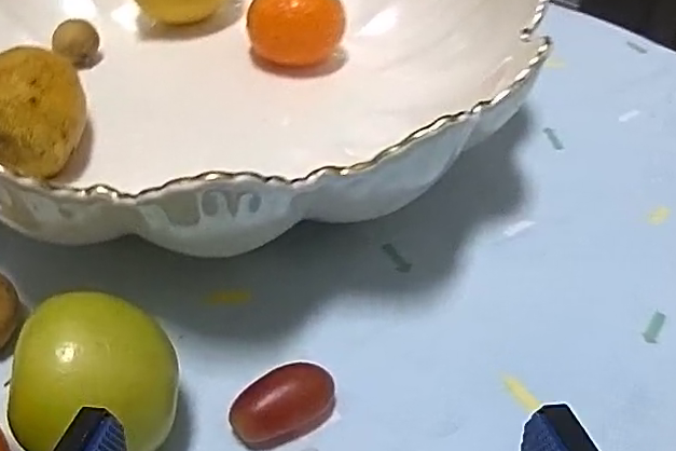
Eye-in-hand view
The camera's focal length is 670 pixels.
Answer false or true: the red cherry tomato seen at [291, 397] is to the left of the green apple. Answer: false
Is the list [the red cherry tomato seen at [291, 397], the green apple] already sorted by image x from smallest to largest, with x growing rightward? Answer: no
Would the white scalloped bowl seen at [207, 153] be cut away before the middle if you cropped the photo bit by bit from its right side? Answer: no
